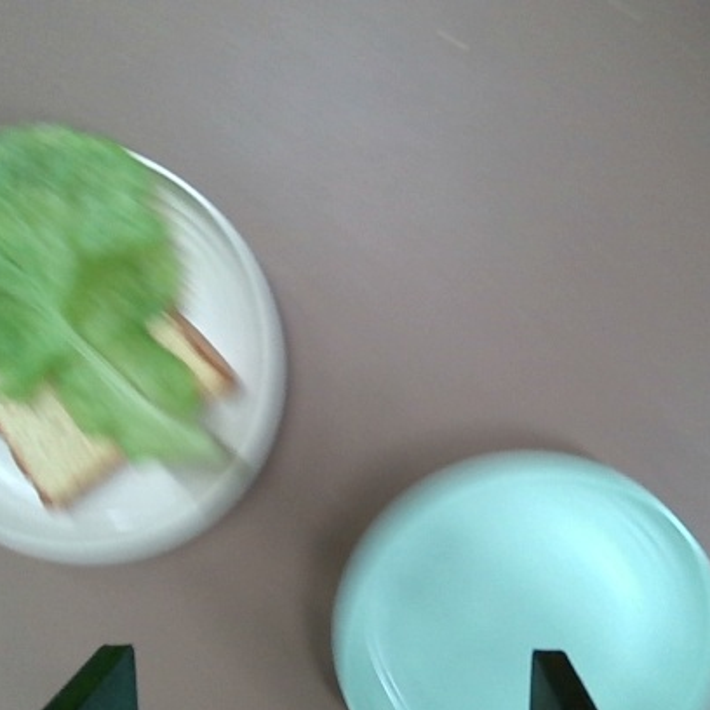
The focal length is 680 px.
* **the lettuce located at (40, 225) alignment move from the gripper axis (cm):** 13.8 to the left / 12.9 up
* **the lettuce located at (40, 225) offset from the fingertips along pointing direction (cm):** 14.6
